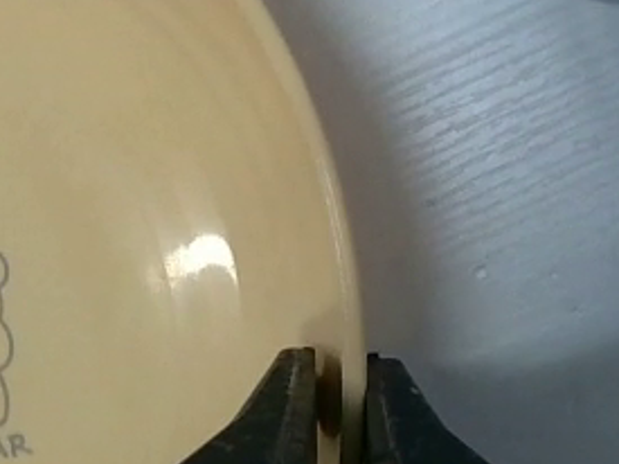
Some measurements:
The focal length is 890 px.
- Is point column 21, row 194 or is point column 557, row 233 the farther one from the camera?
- Of point column 21, row 194 and point column 557, row 233, the one farther from the camera is point column 21, row 194.
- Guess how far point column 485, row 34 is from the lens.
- Point column 485, row 34 sits 15 centimeters from the camera.
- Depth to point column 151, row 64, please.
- Seen from the camera, point column 151, row 64 lies at a depth of 16 centimeters.
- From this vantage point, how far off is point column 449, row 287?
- From the viewpoint of this photo, point column 449, row 287 is 15 centimeters away.
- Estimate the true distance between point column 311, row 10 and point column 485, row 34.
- The straight-line distance between point column 311, row 10 and point column 485, row 34 is 3 centimeters.
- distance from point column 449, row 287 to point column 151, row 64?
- The actual distance between point column 449, row 287 and point column 151, row 64 is close to 7 centimeters.
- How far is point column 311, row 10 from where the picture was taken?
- Relative to the camera, point column 311, row 10 sits at a depth of 16 centimeters.
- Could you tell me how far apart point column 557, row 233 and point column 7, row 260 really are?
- The distance of point column 557, row 233 from point column 7, row 260 is about 10 centimeters.
